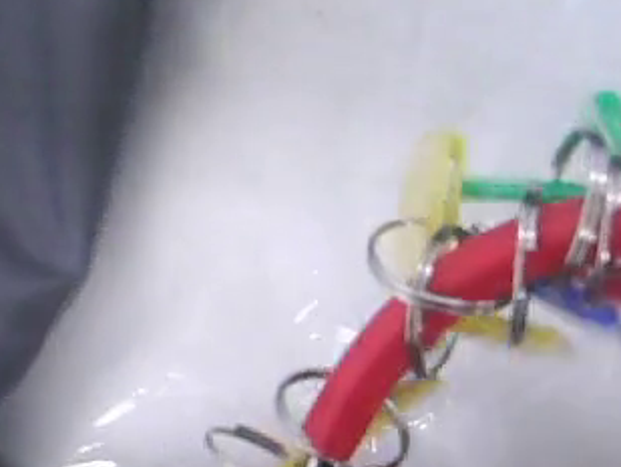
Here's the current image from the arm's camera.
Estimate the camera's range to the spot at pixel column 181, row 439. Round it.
Depth: 20 cm.

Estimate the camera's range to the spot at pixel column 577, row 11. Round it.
Depth: 19 cm.

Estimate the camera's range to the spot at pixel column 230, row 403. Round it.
Depth: 20 cm.

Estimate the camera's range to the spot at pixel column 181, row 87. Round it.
Depth: 20 cm.

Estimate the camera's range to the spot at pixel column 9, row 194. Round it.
Depth: 18 cm.

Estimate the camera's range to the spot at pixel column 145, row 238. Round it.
Depth: 20 cm.

